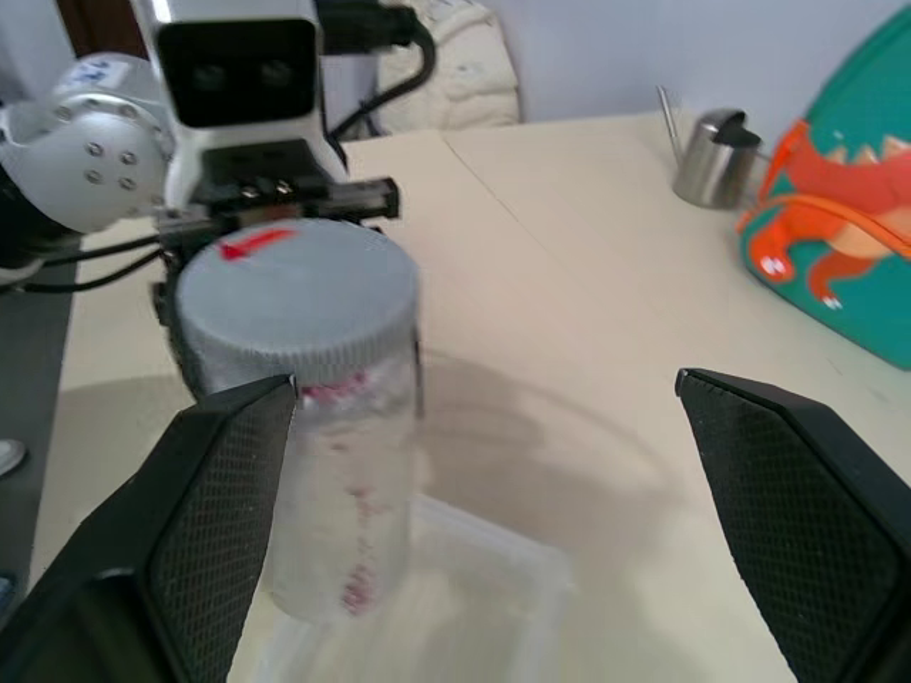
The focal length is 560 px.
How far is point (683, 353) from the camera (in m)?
0.422
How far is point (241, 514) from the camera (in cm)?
7.7
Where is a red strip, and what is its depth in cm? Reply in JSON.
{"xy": [254, 242], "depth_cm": 12.7}
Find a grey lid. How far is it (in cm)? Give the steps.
Location: (318, 302)
Endpoints: (177, 308), (417, 297)
Span in pixels = sqrt((417 - 177)^2 + (308 - 297)^2) = 240 px
Actual span ≈ 4.8 cm
Distance from the camera = focal length * actual span / span in pixels = 560 * 4.8 / 240 = 11.2 cm
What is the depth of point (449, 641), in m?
0.258
